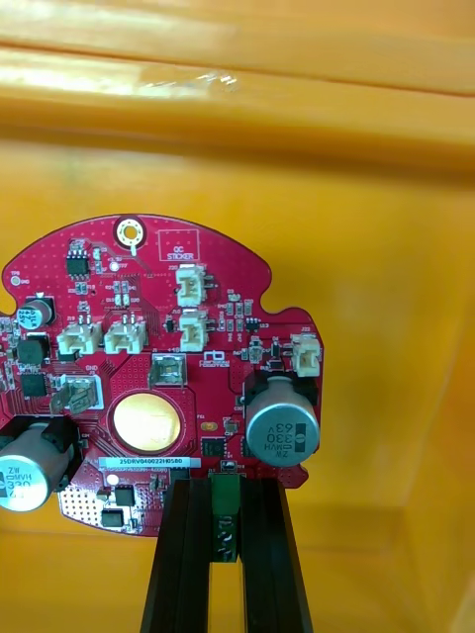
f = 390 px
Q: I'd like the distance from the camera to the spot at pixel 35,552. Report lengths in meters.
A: 0.262 m
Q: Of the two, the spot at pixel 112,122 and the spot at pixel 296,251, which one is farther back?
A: The spot at pixel 296,251
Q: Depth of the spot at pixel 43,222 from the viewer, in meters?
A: 0.196 m
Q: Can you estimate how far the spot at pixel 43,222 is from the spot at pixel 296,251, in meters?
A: 0.131 m
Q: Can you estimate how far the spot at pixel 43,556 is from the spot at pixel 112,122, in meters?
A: 0.279 m
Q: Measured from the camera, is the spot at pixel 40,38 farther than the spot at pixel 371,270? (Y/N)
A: N
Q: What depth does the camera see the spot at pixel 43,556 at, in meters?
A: 0.261 m
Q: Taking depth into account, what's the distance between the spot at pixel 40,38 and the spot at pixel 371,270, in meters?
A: 0.175 m
